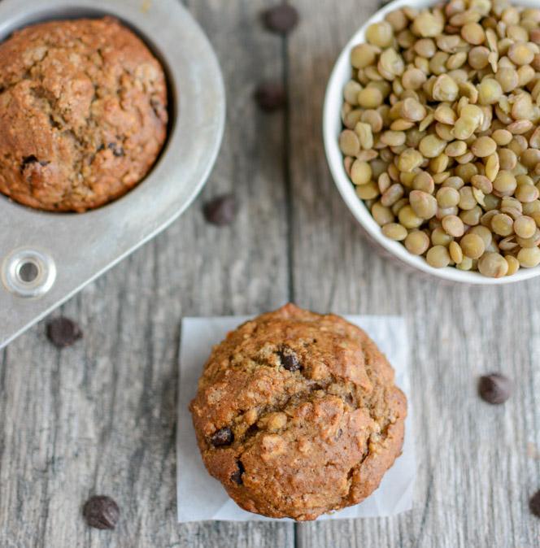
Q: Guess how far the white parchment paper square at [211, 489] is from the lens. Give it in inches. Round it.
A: Its depth is about 12 in.
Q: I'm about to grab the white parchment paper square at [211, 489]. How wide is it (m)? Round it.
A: Around 0.08 m, I'd say.
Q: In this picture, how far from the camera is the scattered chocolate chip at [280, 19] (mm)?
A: Roughly 333 mm from the viewpoint.
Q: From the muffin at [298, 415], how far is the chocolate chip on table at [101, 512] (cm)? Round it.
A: It's about 8 cm.
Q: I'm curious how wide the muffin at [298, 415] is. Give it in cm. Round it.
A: Approximately 6 cm.
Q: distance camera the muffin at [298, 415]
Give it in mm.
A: Close to 269 mm.
